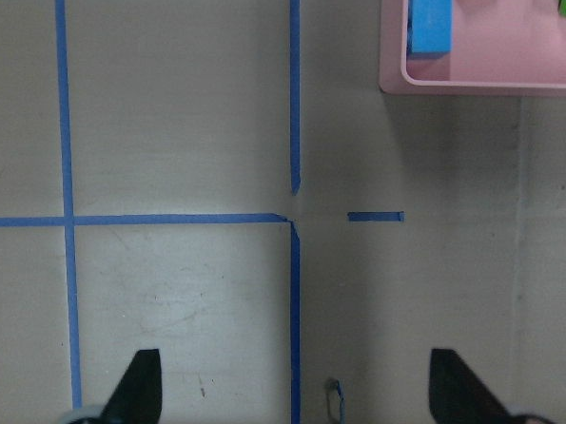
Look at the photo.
Query: Going 50 centimetres along the direction the fingers point: short of the blue block at <431, 11> still? (yes/no)
Result: No
Query: is the gripper right of the blue block at <431, 11>
(yes/no)
Result: No
Query: Please tell me if, in the camera image, the end effector must shift up or down to be aimed at the blue block at <431, 11>.
Result: Up
